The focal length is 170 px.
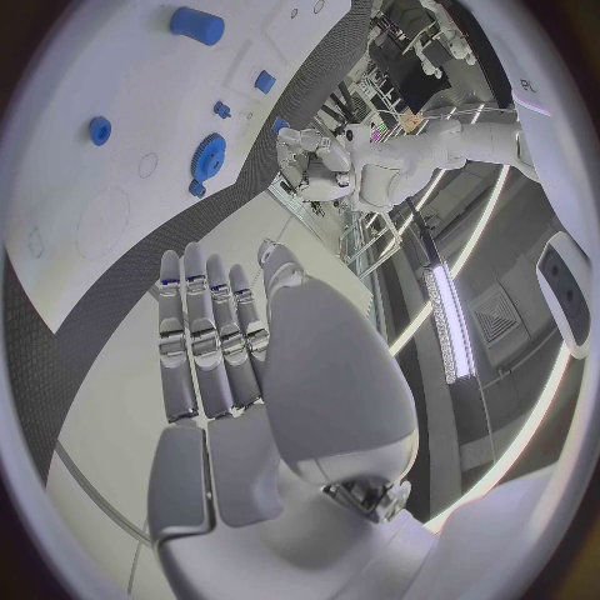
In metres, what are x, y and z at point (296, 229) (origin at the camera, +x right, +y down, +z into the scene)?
(0.023, -0.481, 1.376)

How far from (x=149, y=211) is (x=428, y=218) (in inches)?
194.83

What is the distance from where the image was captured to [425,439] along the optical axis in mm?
1887

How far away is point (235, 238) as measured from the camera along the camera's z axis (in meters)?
1.260

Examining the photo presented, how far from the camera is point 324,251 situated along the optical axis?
1442 millimetres

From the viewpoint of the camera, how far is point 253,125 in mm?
248

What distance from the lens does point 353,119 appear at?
1.919ft

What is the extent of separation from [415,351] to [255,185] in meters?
3.284

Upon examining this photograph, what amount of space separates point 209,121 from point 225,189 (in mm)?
212

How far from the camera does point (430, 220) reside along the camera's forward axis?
318.1cm

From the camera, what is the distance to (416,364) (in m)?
2.481

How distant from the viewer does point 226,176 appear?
31.2cm

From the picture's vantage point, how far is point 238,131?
0.225 m

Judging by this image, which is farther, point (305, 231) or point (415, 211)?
point (305, 231)

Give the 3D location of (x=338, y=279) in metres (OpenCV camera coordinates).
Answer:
(0.400, -0.156, 1.504)

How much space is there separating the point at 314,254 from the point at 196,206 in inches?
47.98

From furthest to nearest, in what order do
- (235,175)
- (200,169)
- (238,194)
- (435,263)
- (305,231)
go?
(305,231) > (435,263) > (238,194) > (235,175) > (200,169)

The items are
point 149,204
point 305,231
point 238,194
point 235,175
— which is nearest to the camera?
point 149,204

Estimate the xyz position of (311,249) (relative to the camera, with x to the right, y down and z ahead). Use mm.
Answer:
(152, -353, 1423)

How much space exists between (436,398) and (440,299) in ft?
8.320

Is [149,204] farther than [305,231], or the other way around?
[305,231]

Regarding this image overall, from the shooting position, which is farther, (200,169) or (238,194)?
(238,194)

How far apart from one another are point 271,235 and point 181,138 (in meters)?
1.240
